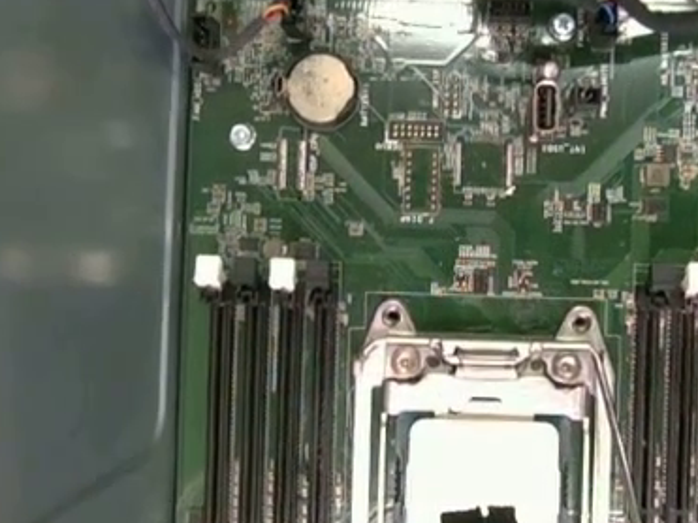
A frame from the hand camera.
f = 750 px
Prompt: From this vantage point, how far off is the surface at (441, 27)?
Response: 8.6 inches.

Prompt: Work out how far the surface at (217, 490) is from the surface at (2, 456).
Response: 3.4 inches.

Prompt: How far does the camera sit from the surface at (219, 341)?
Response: 8.8 inches.

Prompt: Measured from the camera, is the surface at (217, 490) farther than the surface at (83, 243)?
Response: Yes.

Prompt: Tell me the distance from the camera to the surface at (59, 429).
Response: 6.6 inches.

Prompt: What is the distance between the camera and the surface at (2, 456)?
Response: 5.8 inches.

